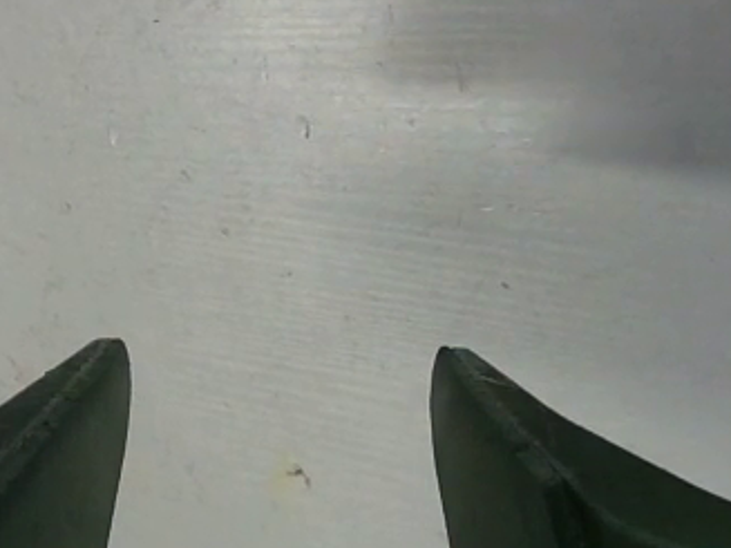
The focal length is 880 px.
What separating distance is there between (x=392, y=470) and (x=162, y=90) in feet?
0.41

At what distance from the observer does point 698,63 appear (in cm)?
16.8

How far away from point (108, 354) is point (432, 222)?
94mm

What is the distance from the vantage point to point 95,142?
0.22m

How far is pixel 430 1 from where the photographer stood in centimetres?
17.7

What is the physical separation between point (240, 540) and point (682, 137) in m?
0.20

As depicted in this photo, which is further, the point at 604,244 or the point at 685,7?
the point at 604,244

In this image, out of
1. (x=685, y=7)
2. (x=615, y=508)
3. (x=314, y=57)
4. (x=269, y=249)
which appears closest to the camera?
(x=615, y=508)

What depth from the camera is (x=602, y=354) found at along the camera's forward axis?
0.691ft

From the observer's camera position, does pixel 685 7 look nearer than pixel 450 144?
Yes

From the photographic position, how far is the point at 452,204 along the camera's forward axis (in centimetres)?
20.1

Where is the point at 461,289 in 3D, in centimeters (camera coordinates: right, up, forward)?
(2.3, -0.4, 21.3)

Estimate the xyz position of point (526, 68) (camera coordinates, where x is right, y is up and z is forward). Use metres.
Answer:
(0.032, 0.041, 0.179)

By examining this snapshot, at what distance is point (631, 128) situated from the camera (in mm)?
179

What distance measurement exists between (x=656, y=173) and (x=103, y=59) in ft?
0.42

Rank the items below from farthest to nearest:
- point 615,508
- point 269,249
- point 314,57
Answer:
point 269,249 → point 314,57 → point 615,508

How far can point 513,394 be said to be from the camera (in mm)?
120

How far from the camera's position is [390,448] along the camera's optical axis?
0.25 m

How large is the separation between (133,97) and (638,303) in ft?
0.42

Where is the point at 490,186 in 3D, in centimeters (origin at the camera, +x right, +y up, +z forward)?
(2.7, 1.9, 19.6)

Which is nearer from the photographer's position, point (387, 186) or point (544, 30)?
point (544, 30)

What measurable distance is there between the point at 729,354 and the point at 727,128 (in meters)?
0.05

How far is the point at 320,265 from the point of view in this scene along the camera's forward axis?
0.731 ft
